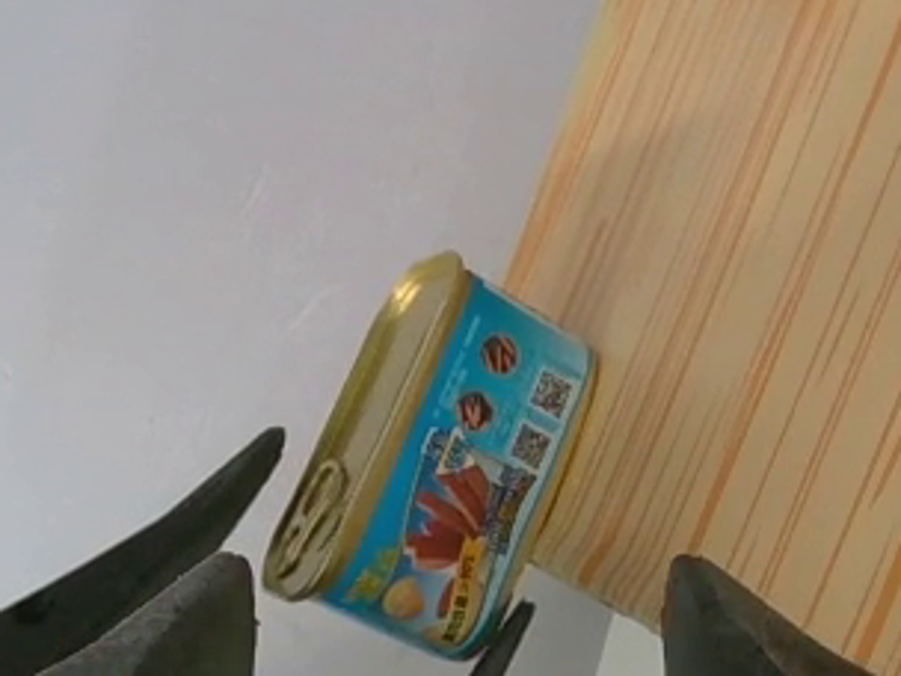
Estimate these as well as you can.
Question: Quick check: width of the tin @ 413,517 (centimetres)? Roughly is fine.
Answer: About 7 centimetres

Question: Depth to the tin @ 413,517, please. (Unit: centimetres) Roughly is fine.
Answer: About 30 centimetres

